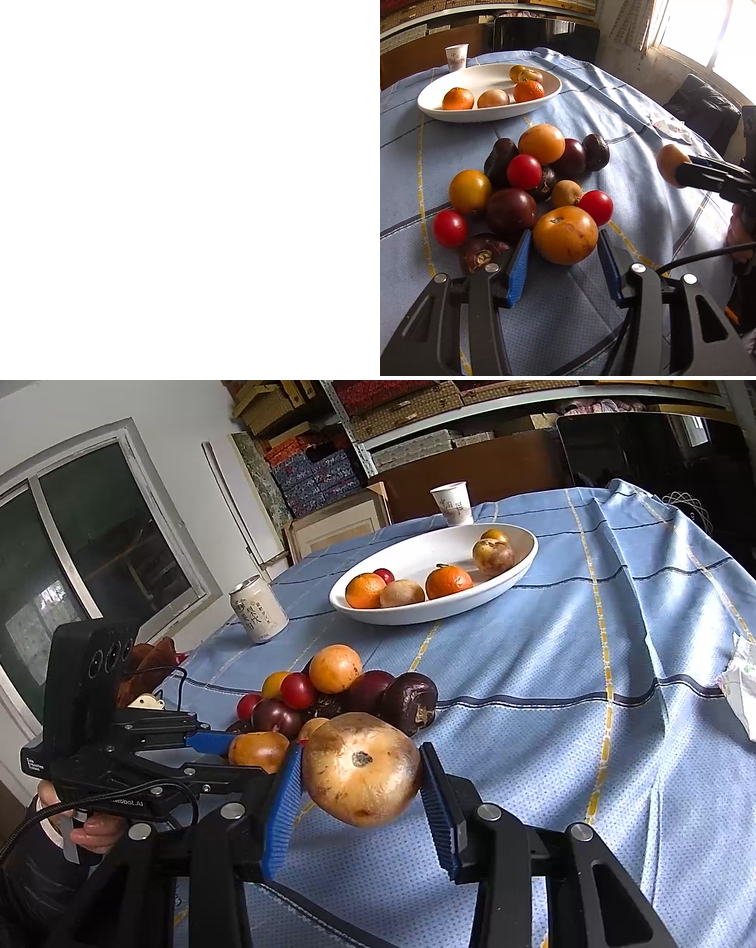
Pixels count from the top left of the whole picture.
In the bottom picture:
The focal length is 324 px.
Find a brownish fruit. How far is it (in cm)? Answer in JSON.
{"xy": [361, 770], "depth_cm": 10.6}
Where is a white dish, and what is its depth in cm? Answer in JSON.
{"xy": [453, 604], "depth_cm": 26.2}
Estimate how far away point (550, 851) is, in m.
0.064
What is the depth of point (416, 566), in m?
0.444
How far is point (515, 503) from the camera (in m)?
0.545
